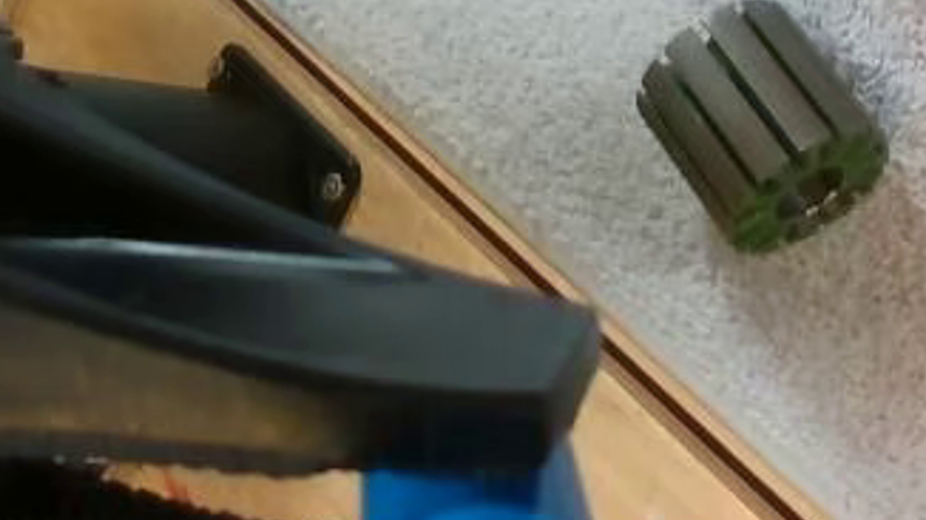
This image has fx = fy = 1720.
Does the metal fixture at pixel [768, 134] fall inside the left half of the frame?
no
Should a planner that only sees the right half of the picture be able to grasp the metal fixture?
yes
